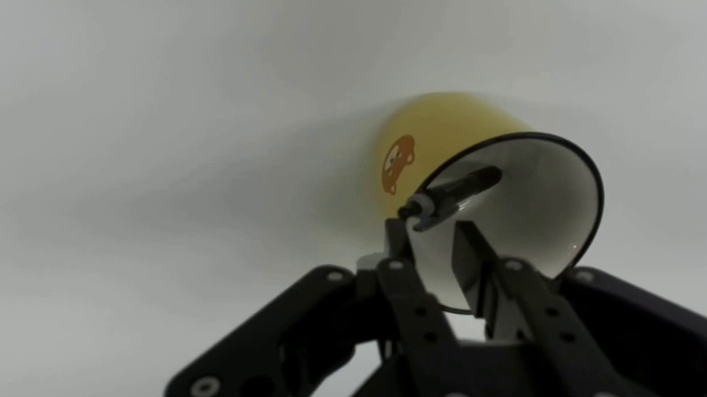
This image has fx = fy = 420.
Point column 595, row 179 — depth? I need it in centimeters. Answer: 18.5 centimeters
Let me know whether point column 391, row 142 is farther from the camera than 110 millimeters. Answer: yes
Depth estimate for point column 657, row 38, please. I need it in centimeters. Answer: 24.3 centimeters
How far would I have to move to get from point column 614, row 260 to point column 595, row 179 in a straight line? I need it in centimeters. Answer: 18.8 centimeters
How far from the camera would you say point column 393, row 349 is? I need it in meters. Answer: 0.101 meters
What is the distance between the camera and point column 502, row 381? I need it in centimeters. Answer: 8.5 centimeters
